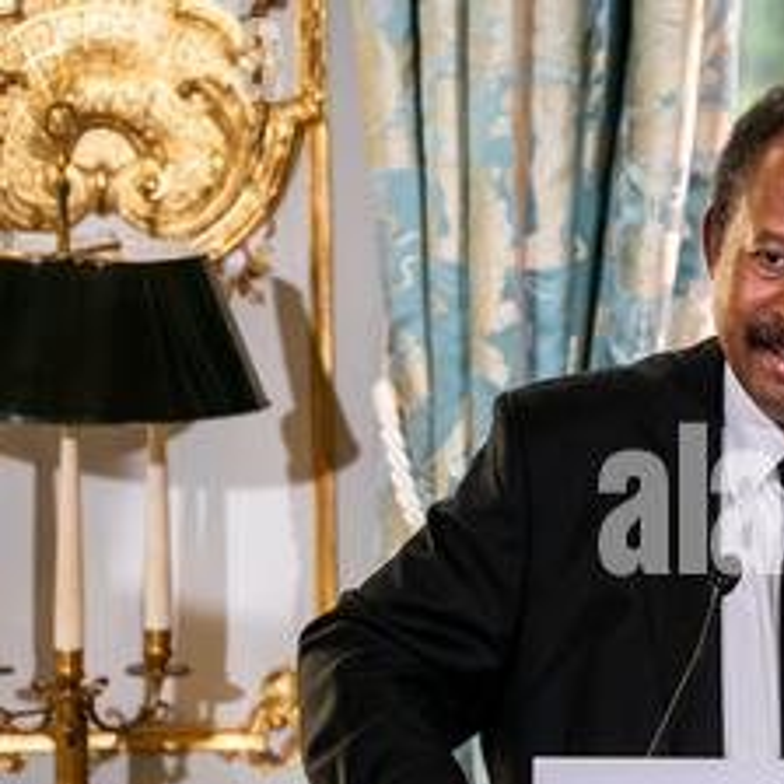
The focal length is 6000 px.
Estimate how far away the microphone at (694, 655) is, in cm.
570.3
